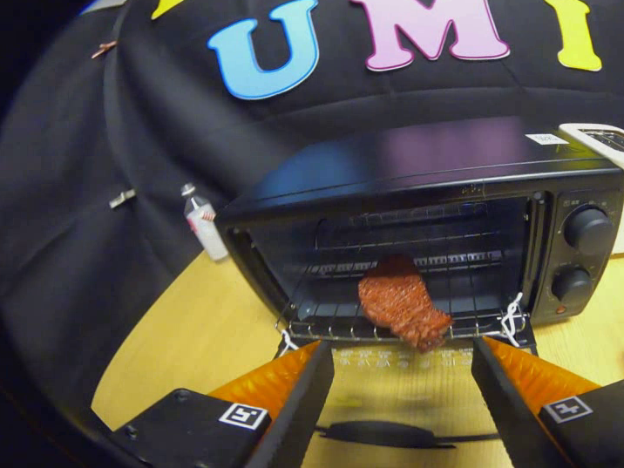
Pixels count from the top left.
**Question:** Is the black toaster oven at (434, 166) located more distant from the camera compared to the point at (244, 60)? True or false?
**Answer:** false

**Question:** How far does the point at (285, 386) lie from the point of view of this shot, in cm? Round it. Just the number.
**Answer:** 10

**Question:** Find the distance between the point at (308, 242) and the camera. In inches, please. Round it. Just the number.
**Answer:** 14

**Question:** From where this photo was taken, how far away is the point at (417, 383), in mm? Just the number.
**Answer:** 218

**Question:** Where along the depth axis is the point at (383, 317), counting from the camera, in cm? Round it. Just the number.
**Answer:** 20

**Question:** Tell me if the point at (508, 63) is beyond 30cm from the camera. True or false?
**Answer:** true

